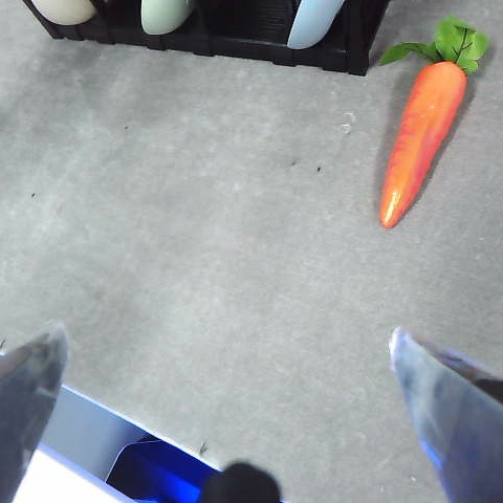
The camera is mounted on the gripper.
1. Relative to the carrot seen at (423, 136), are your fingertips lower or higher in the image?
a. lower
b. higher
a
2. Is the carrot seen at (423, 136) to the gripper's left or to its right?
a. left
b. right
b
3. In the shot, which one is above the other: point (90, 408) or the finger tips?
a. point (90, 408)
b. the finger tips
b
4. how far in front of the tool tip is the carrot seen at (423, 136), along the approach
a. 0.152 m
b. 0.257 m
b
